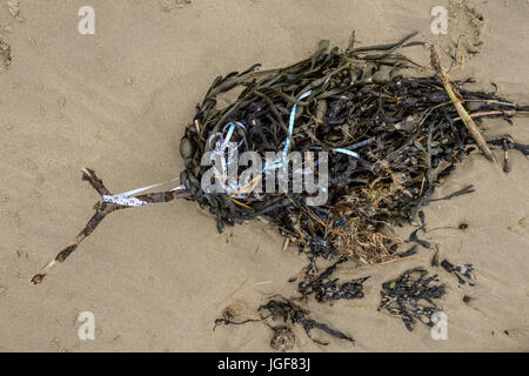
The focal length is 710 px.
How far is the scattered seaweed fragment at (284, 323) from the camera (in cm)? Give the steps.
Endpoints: (214, 321), (354, 342)
Physical size ~ 24.0 cm
Size in pixels = sqrt((354 - 214)**2 + (342 - 321)**2) = 142 px
Distance = focal length * physical size / size in pixels = 710 * 24.0 / 142 = 120.0 cm
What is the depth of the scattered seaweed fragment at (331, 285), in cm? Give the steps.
Endpoints: (298, 284), (369, 276)
Physical size ~ 12.0 cm
Size in pixels = sqrt((369 - 298)**2 + (284 - 276)**2) = 71 px
Distance = focal length * physical size / size in pixels = 710 * 12.0 / 71 = 120.0 cm
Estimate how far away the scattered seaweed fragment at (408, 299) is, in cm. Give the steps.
Endpoints: (379, 293), (446, 293)
Physical size ~ 11.0 cm
Size in pixels = 446 - 379 = 67 px
Distance = focal length * physical size / size in pixels = 710 * 11.0 / 67 = 116.6 cm
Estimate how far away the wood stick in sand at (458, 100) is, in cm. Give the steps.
Endpoints: (430, 47), (492, 161)
Physical size ~ 20.1 cm
Size in pixels = sqrt((492 - 430)**2 + (161 - 47)**2) = 130 px
Distance = focal length * physical size / size in pixels = 710 * 20.1 / 130 = 109.8 cm
